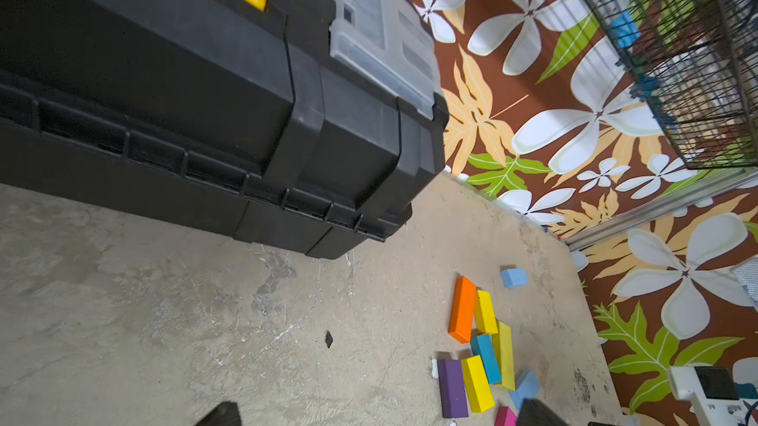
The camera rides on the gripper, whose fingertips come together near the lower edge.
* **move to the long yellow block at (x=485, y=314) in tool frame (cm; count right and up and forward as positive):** (+15, -18, +29)
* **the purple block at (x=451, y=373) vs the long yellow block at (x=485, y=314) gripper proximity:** purple block
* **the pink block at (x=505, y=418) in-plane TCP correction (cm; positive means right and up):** (+16, -26)
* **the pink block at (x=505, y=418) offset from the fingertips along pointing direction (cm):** 19
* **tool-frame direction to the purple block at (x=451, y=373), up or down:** down
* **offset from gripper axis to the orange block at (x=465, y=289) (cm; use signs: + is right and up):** (+12, -15)
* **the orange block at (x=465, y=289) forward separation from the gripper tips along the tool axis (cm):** 30
